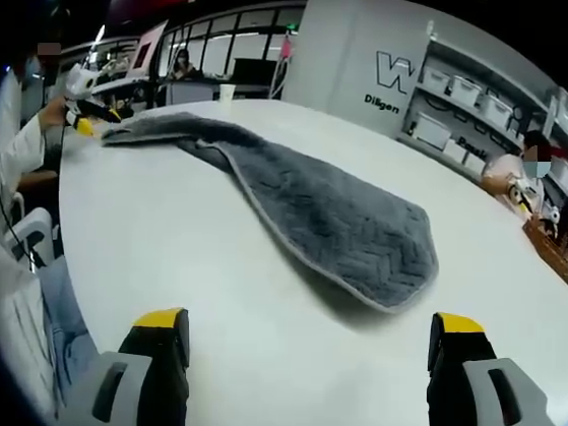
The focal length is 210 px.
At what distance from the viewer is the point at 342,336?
143 millimetres

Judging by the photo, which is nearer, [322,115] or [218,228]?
[218,228]

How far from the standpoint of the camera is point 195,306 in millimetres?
143

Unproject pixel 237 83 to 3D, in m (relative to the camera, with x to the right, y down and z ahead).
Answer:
(-0.624, -1.631, 2.334)

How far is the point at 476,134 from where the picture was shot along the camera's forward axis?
65.34 inches

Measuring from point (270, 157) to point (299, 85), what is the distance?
9.127 ft

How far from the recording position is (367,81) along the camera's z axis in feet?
7.241

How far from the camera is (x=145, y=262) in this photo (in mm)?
162

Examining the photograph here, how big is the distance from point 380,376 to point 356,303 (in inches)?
2.80

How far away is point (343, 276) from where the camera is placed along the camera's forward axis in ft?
0.582

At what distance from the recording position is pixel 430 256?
207 mm

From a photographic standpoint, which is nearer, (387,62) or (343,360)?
(343,360)

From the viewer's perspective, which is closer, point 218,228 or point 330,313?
point 330,313

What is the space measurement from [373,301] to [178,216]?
0.212m

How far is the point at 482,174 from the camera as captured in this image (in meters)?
1.549

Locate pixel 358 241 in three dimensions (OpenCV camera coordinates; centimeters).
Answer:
(7.7, 3.0, 21.4)

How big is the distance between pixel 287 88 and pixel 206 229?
9.820 ft

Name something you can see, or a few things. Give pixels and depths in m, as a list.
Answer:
- towel (322, 218): 0.234 m
